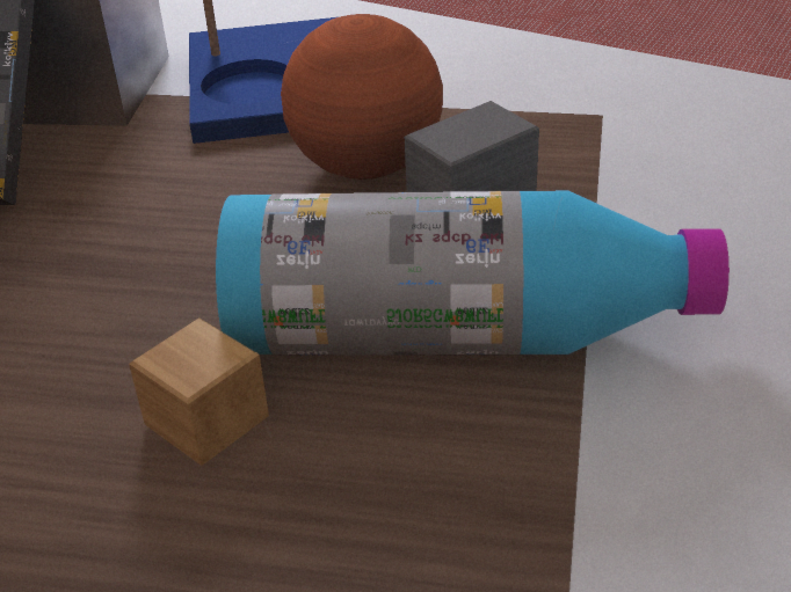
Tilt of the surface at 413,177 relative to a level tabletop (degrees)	90°
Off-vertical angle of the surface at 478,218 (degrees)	77°
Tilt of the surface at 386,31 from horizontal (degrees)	23°
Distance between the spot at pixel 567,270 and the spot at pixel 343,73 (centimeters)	14.3cm
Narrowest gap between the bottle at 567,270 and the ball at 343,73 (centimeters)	5.5cm
